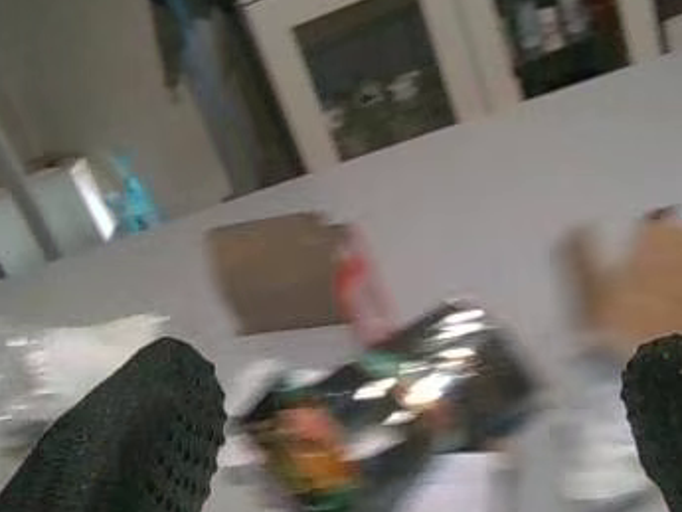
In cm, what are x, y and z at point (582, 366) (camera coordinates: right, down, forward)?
(8.3, 3.8, 27.3)

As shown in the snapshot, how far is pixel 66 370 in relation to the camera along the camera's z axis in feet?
1.056

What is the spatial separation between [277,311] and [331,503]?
0.167m

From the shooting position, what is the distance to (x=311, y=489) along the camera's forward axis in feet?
0.766

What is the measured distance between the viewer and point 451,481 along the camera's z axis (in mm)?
241

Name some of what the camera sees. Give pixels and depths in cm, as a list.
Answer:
- snack bag (372,412): 24.6 cm

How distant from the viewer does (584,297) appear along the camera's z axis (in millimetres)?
310

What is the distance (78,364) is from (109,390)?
256mm

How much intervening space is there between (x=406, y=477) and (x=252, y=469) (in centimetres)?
7.8

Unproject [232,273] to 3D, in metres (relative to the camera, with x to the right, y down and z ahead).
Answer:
(-0.053, 0.009, 0.395)

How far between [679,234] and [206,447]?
27.2 cm

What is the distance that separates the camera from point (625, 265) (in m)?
0.318

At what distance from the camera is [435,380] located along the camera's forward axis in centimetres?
25.5

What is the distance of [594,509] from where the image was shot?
21.2cm

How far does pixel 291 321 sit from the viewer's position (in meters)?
0.393

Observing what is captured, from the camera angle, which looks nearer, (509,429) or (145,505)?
(145,505)
